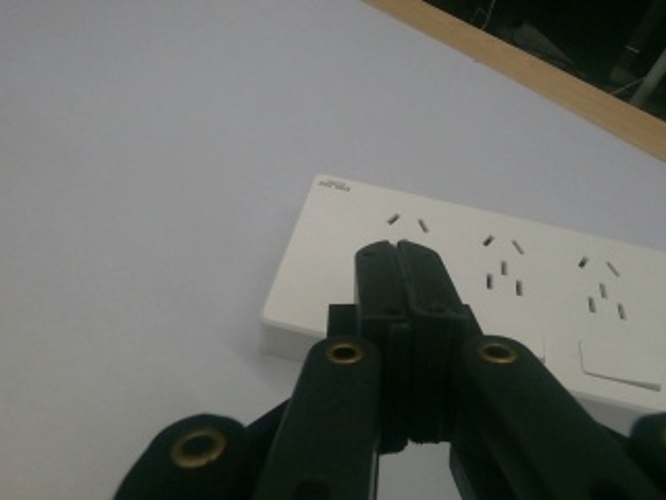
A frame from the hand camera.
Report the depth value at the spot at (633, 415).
0.161m

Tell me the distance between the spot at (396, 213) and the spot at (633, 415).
0.121m

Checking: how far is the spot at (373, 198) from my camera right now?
0.212m

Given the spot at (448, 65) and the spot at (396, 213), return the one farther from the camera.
the spot at (448, 65)

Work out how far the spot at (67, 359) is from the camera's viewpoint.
0.173m

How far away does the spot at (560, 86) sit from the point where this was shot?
0.379m

